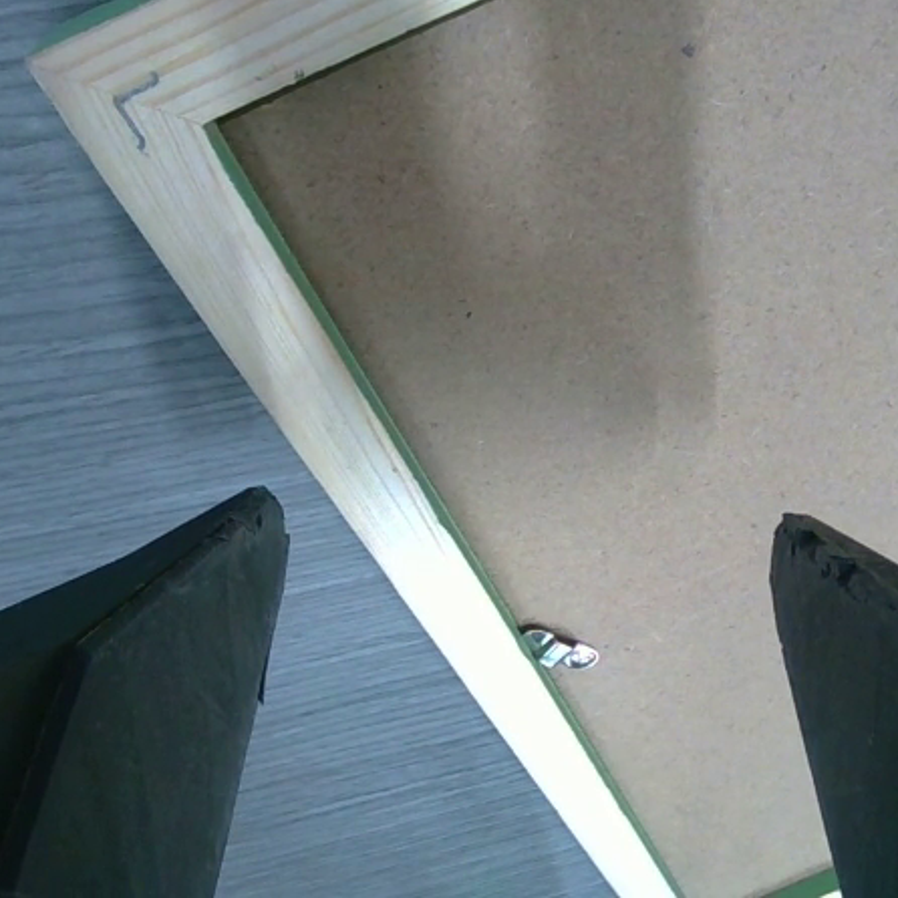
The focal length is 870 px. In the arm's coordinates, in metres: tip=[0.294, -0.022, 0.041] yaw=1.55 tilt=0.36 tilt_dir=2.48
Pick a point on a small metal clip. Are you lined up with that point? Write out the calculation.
Small metal clip: pixel (556, 651)
Spot straight below the gripper: (495, 422)
Gap right in the picture ≈ 0.014 m
Gap up in the picture ≈ -0.071 m
Picture right, in the arm's axes = (cos(yaw), sin(yaw)) = (cos(1.55), sin(1.55)) = (0.021, 1.000)
Picture up, in the arm's axes = (-sin(yaw), cos(yaw)) = (-1.000, 0.021)
Move = gap right × picture right + gap up × picture up = 0.014 × (0.021, 1.000) + (-0.071) × (-1.000, 0.021) = (0.071, 0.013) m
Target = tip + move = (0.294, -0.022) + (0.071, 0.013) = (0.365, -0.009) m
Distance to move = √(0.071² + 0.013²) = 0.072 m
Lined up (within 0.02 m)? 0.072 ≥ 0.02, so no
